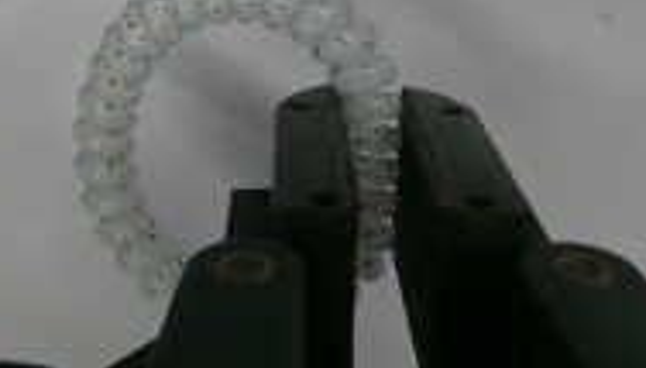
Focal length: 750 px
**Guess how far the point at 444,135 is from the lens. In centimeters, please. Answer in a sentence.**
Looking through the camera, the point at 444,135 is about 9.1 cm away.

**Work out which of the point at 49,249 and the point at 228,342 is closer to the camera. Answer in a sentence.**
Of the point at 49,249 and the point at 228,342, the lower depth value goes to the point at 228,342.

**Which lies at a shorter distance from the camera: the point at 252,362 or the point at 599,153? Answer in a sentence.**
Of the point at 599,153 and the point at 252,362, the one nearer the lens is the point at 252,362.

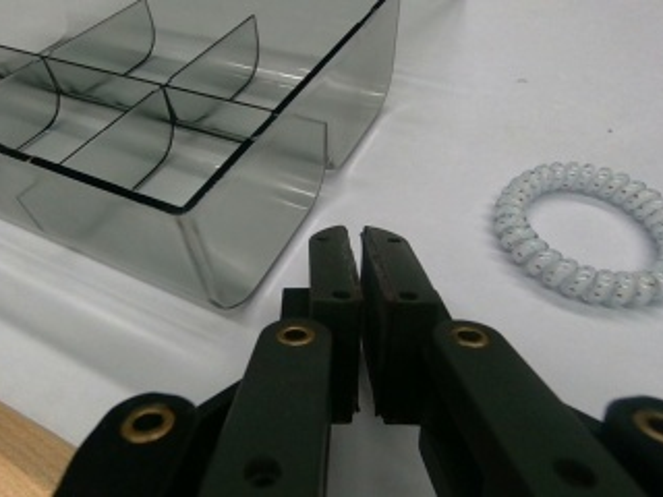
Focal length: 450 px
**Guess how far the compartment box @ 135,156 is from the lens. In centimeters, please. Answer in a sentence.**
Looking through the camera, the compartment box @ 135,156 is about 15.0 cm away.

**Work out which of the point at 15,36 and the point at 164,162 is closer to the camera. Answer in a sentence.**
Of the point at 15,36 and the point at 164,162, the lower depth value goes to the point at 164,162.

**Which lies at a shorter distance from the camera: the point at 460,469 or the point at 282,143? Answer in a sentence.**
Of the point at 282,143 and the point at 460,469, the one nearer the lens is the point at 460,469.

